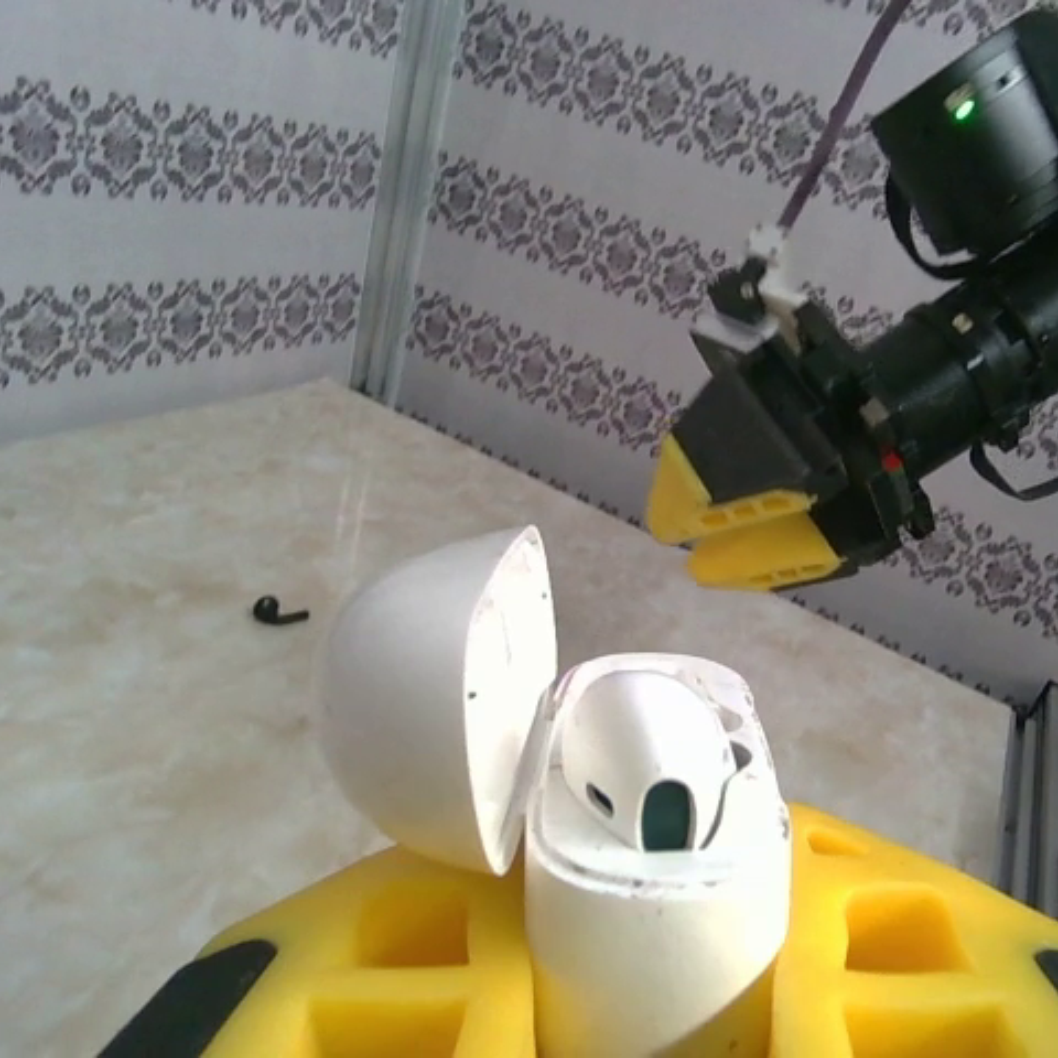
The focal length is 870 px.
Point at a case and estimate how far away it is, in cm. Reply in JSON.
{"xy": [657, 904], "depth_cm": 5.9}
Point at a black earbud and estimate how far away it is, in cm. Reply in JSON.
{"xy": [274, 611], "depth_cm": 51.5}
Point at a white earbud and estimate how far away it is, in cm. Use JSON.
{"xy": [627, 761], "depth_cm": 6.8}
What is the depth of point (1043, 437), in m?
0.683
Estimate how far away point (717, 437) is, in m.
0.312
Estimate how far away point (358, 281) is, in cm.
87.1
